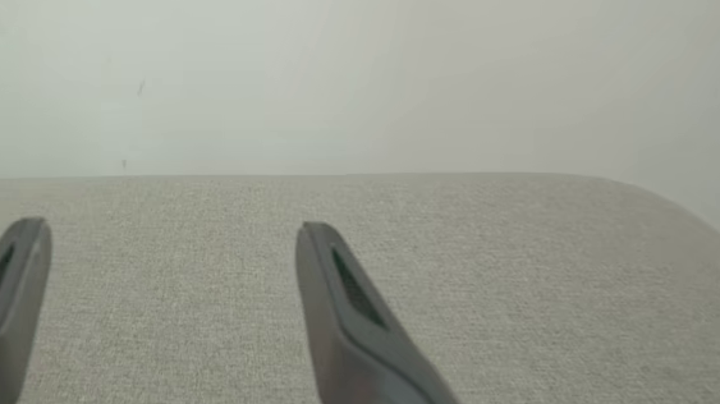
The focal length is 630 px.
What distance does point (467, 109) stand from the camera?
745 mm

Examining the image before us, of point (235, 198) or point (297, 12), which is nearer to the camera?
point (235, 198)

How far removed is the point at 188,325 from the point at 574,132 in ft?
1.95

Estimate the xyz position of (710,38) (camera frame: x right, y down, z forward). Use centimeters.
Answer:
(35.7, -17.3, 75.8)

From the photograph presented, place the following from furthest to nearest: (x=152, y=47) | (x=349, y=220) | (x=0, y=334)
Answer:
(x=152, y=47), (x=349, y=220), (x=0, y=334)

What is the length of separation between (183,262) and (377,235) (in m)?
0.12

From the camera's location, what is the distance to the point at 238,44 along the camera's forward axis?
0.66 meters

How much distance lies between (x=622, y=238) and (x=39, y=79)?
56.2 centimetres

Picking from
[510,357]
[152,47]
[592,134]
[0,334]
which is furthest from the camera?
[592,134]

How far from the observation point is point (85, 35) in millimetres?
622

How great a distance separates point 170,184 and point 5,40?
340 millimetres

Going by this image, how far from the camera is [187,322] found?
0.29m

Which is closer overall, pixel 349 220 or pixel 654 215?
pixel 349 220

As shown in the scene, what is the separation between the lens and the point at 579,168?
2.637ft

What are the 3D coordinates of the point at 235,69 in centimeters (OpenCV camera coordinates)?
(-13.1, -14.3, 67.4)

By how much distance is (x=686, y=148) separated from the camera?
816 millimetres

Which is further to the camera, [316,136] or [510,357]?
[316,136]

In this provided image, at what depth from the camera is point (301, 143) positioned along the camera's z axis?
0.73 meters

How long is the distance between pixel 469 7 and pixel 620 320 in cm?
42.3

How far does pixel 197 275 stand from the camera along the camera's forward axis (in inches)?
12.90

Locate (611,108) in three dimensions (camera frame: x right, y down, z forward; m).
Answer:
(0.266, -0.105, 0.776)

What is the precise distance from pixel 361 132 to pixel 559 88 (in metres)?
0.21

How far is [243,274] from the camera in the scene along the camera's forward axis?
336mm
